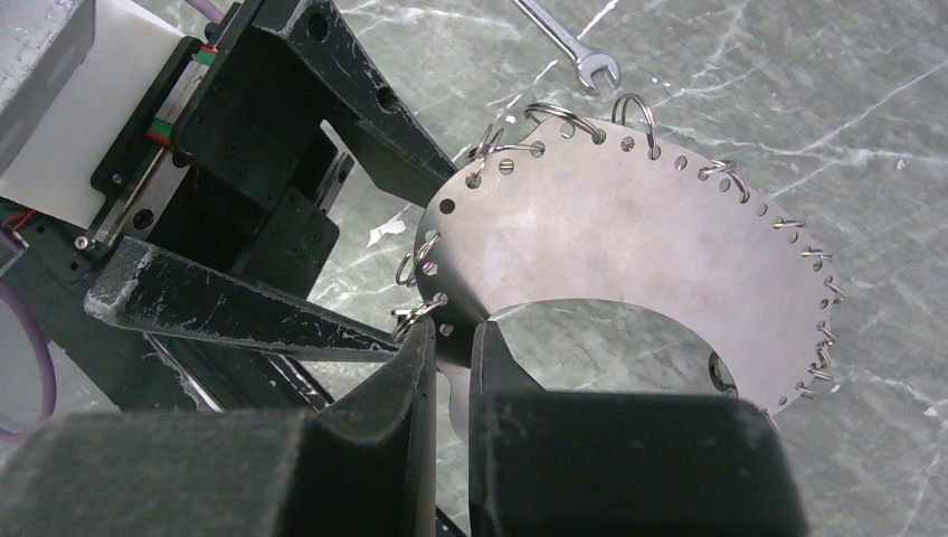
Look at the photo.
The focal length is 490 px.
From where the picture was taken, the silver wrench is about thirty-nine centimetres away.
